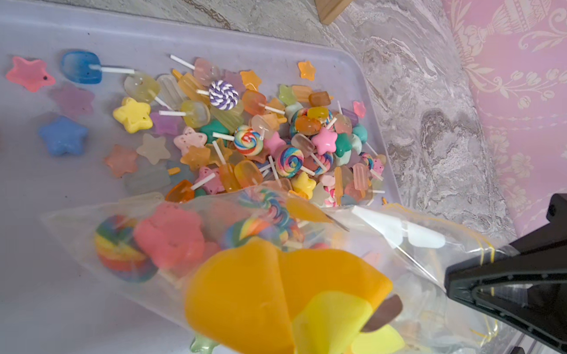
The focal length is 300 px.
Input: The point at column 529, row 77 — depth? Reply in plain English.
Output: Relative to the camera, the point at column 529, row 77 sits at a depth of 21.9 inches.
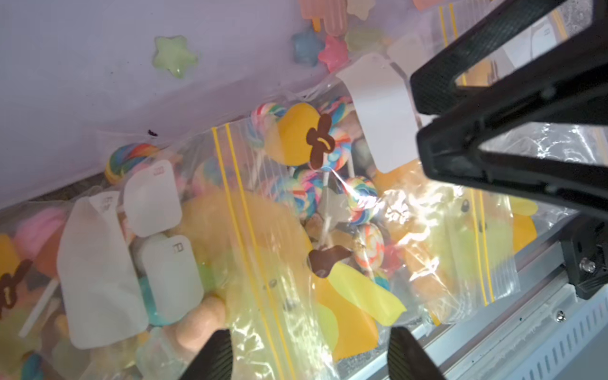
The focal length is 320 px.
Input: The point at column 409, row 201 — depth? Reply in plain English.
Output: Relative to the camera, the point at column 409, row 201 sits at a depth of 6.8 inches.
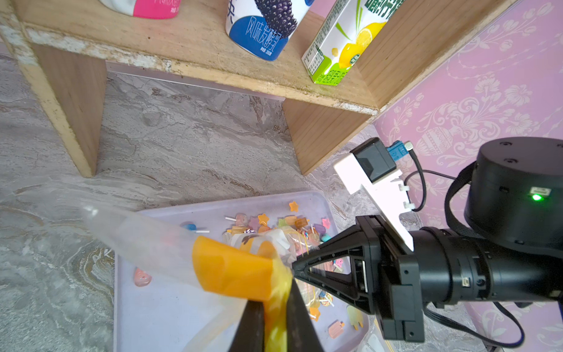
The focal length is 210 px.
Input: The point at column 505, row 166 — depth? Reply in plain English.
Output: Relative to the camera, the point at column 505, row 166 sits at a depth of 5.7 inches.
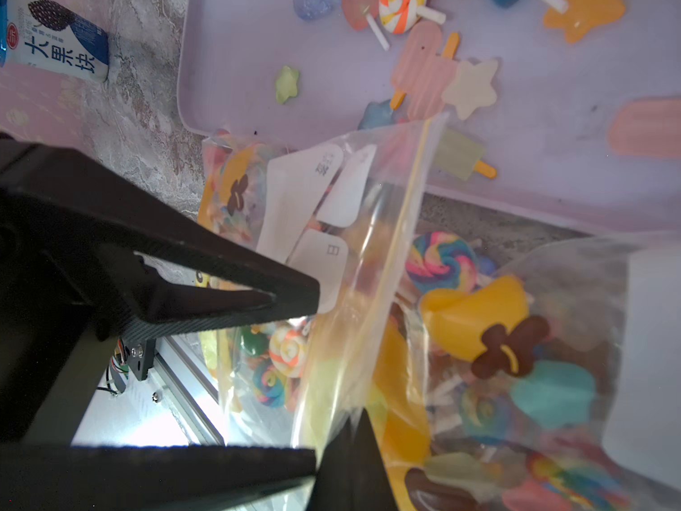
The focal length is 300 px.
Input: The point at column 516, row 89 — depth? Reply in plain English.
Output: Relative to the camera, the point at column 516, row 89 sits at a depth of 4.5 inches.
